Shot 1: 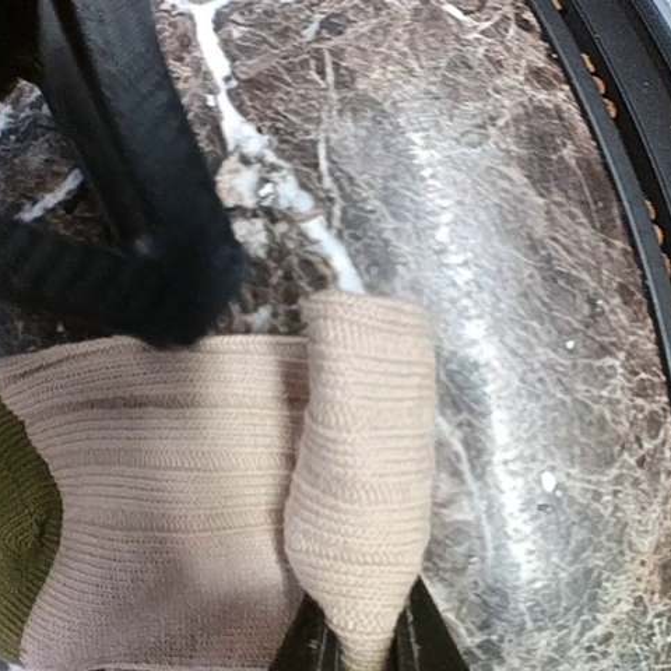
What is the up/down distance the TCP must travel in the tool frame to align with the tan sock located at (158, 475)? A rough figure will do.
1 inch up

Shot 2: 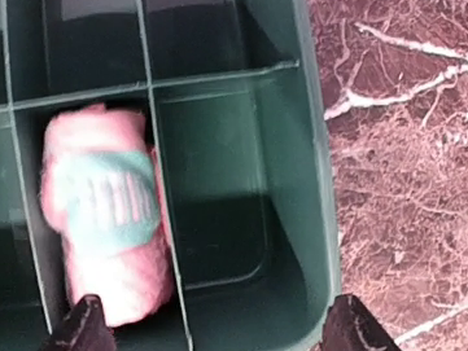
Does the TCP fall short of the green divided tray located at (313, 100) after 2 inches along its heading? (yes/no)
yes

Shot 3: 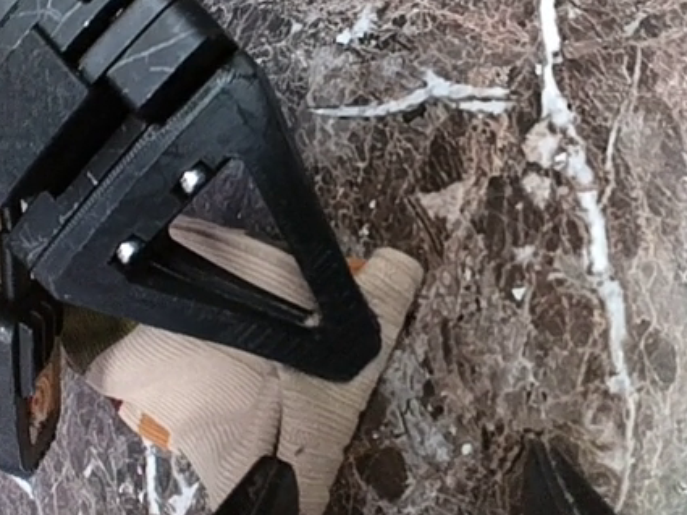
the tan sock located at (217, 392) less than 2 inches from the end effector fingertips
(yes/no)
no

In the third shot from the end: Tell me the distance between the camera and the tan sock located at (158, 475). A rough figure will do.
3 inches

